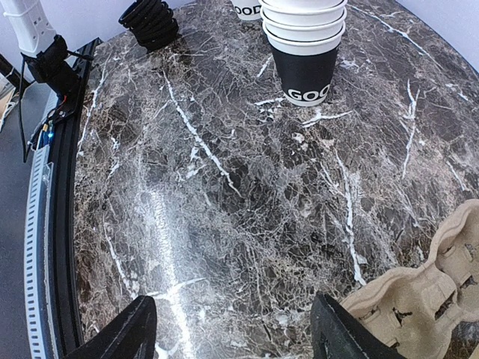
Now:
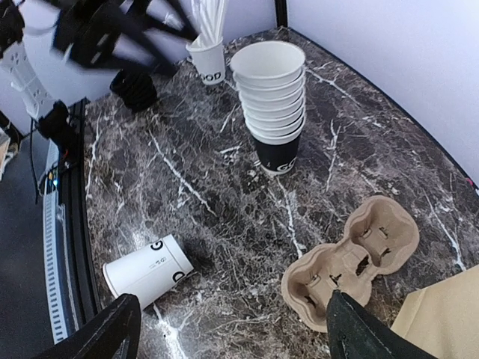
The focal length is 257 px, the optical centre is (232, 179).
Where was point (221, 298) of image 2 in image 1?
[233, 321]
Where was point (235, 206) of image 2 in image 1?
[270, 185]
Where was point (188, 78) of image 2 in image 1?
[220, 13]
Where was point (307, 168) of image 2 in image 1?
[377, 141]
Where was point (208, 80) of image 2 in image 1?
[245, 14]
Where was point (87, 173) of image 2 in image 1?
[83, 124]
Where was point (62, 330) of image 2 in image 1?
[36, 320]
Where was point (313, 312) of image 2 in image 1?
out of view
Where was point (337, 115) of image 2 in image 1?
[414, 75]
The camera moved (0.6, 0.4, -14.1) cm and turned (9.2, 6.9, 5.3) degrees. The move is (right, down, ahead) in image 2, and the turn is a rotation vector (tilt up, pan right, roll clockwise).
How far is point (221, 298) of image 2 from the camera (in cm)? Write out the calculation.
Same point in image 1: (233, 321)
Lens distortion: too large to triangulate
Depth: about 34.1 cm
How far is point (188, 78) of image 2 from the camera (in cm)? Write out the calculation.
Same point in image 1: (220, 13)
Lens distortion: too large to triangulate
Depth: about 65.4 cm
